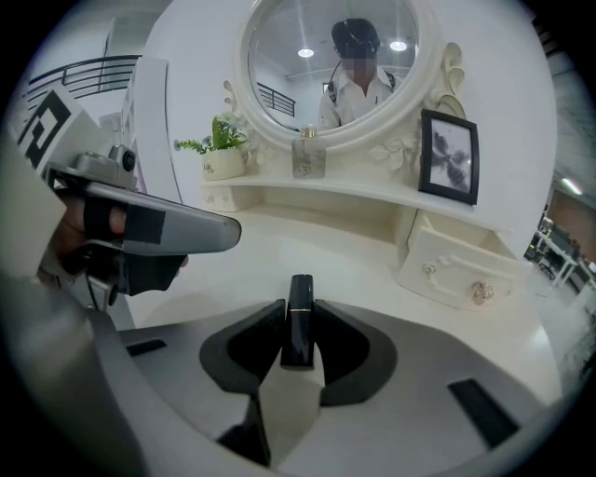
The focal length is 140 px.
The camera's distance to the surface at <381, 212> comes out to twenty-eight centimetres.
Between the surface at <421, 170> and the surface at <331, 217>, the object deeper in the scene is the surface at <331, 217>.
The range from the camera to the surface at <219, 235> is nine centimetres.
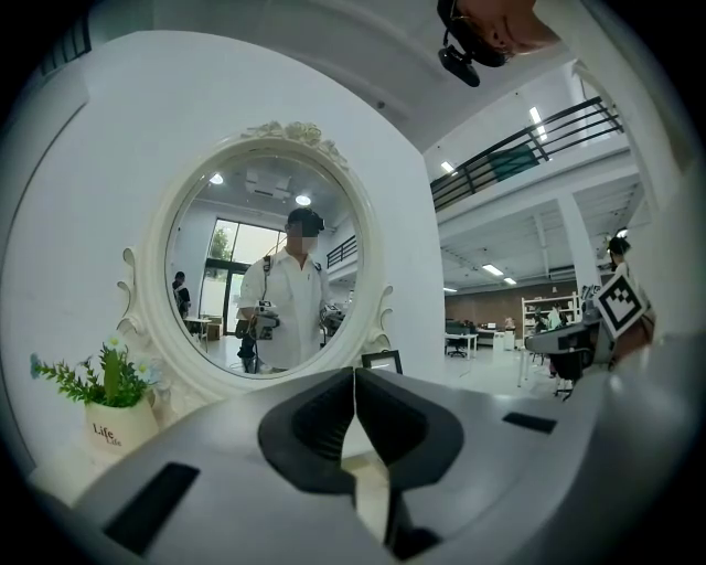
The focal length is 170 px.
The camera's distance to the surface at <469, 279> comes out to four hundred fifty-eight centimetres.
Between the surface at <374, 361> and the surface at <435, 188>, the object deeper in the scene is the surface at <435, 188>.
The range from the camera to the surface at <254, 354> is thirty centimetres.
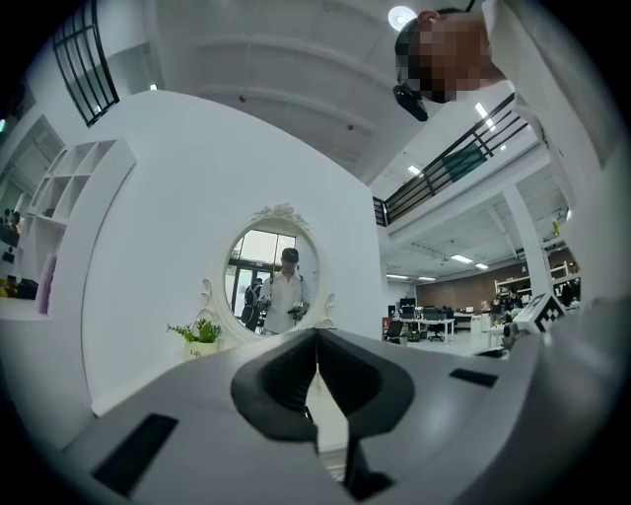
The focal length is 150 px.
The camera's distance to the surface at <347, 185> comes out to one hundred nine centimetres.
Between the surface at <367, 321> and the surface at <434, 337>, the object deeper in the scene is the surface at <434, 337>.
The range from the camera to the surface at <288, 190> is eighty-eight centimetres.
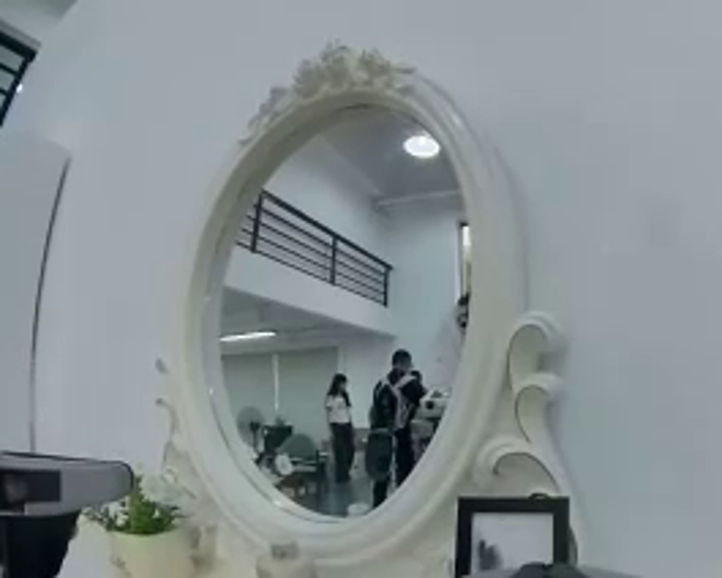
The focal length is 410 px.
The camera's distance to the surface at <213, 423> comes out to sixty-four centimetres.
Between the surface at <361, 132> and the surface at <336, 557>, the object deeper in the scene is the surface at <361, 132>.
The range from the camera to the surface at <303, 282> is sixty-four centimetres.
